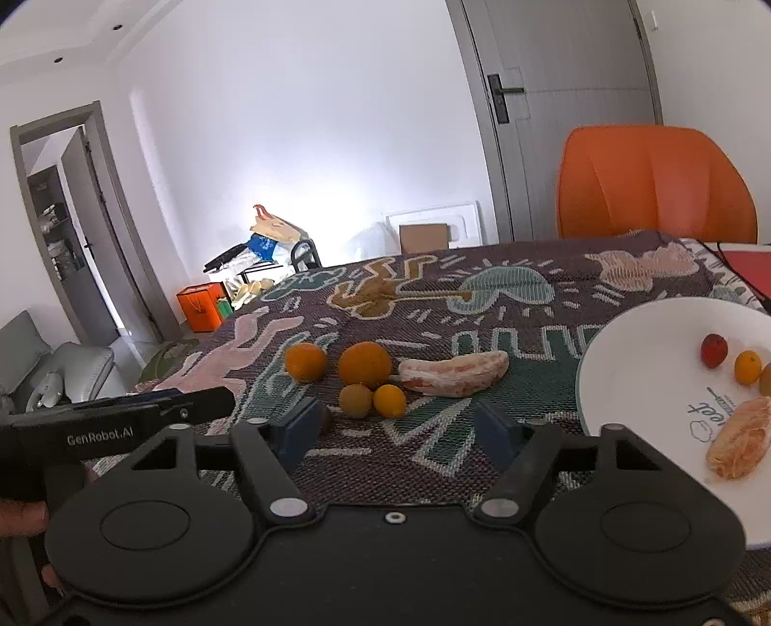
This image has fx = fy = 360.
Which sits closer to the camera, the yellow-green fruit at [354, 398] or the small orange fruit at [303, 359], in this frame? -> The yellow-green fruit
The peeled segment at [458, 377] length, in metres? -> 0.079 m
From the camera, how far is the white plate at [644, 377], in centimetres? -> 19.6 cm
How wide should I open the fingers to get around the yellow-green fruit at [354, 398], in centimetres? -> 2.5 cm
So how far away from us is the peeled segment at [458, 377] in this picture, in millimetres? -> 250 mm
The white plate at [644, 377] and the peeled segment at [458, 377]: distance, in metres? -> 0.132 m
